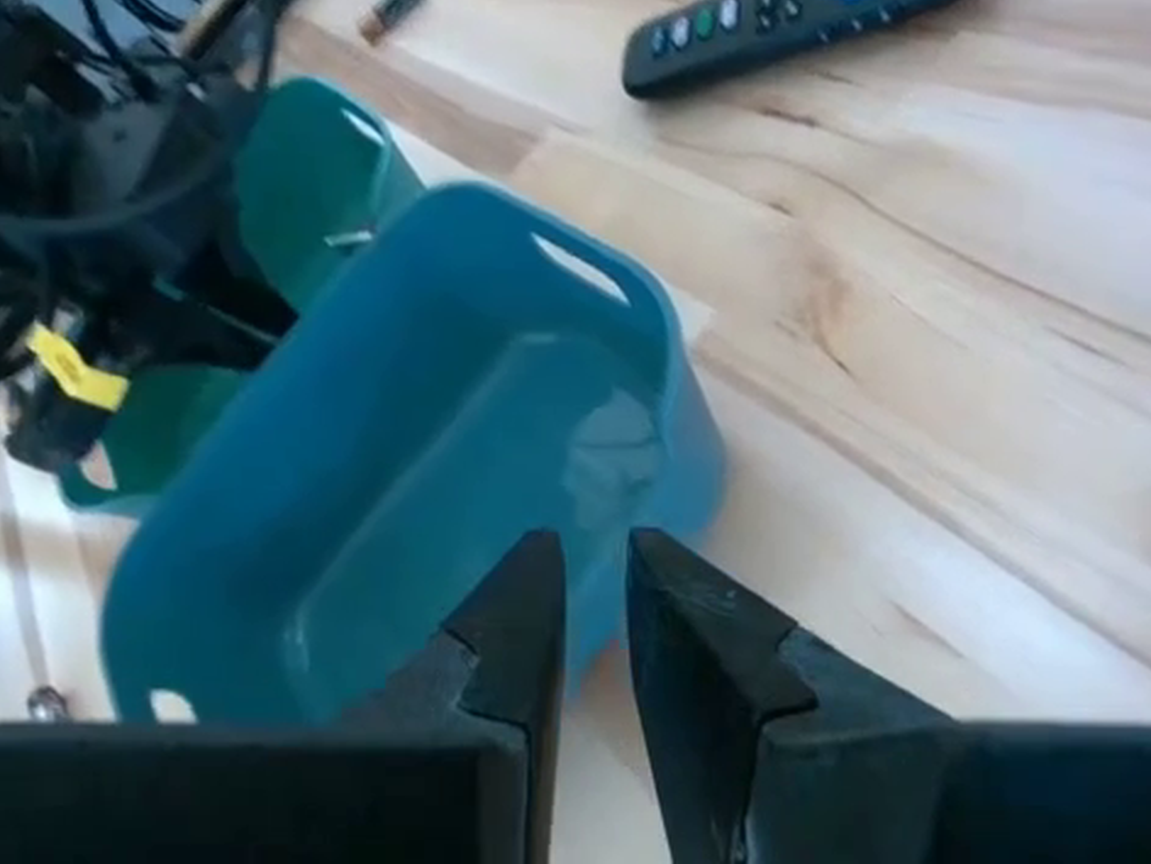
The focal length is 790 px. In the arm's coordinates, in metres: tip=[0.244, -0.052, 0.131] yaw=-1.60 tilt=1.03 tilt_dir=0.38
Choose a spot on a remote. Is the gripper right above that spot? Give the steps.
Remote: at (759, 23)
Spot straight below the gripper: (841, 732)
Error right in the image ≈ 0.029 m, after correcting for the viewing angle (in raw pixels, the point is left of the landing spot)
Error up in the image ≈ 0.256 m
Image right, in the arm's axes = (cos(yaw), sin(yaw)) = (cos(-1.60), sin(-1.60)) = (-0.029, -1.000)
Image up, in the arm's axes = (-sin(yaw), cos(yaw)) = (1.000, -0.029)
Move = error right * image right + error up * image up = 0.029 * (-0.029, -1.000) + 0.256 * (1.000, -0.029) = (0.255, -0.036) m
Goal = tip + move = (0.244, -0.052) + (0.255, -0.036) = (0.499, -0.088) m
Distance to move = sqrt(0.255^2 + (-0.036)^2) = 0.258 m
Lined up (within 0.02 m)? 0.258 >= 0.02, so no
